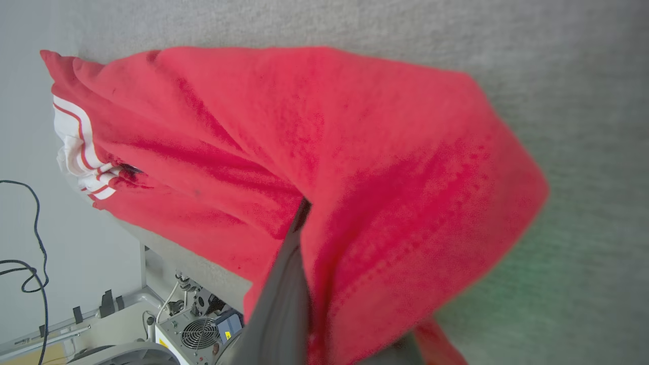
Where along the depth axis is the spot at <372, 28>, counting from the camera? 9.4 cm
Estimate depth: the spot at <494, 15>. 7.4 cm
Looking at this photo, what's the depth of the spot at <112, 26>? 21.4 cm
